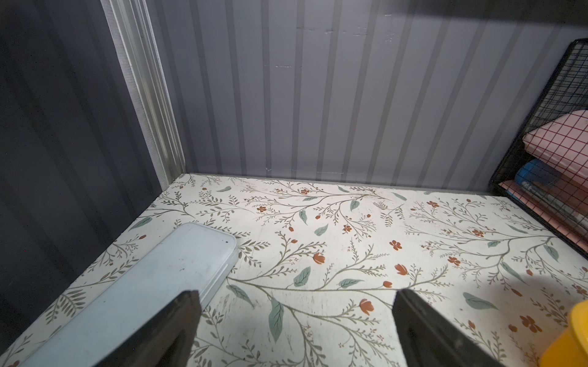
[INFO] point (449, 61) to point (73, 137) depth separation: 7.0 cm
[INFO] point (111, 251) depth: 27.0 cm
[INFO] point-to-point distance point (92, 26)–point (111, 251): 29.0 cm
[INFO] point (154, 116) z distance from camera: 39.4 cm
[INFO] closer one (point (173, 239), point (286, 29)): point (173, 239)
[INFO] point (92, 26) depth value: 28.4 cm
